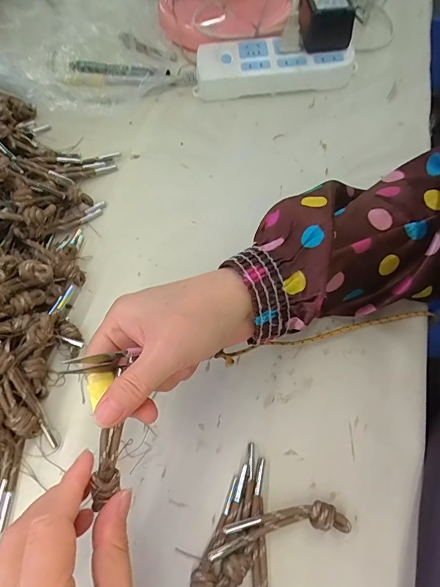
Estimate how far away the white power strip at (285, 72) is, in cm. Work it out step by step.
Edges: (195, 73), (354, 58)
Physical span ≈ 19.7 cm
Span in the image = √((354 - 195)² + (73 - 58)²) = 160 px
Focal length ≈ 380 px
Distance from the camera = focal length · physical span / span in the image = 380 · 19.7 / 160 = 46.8 cm
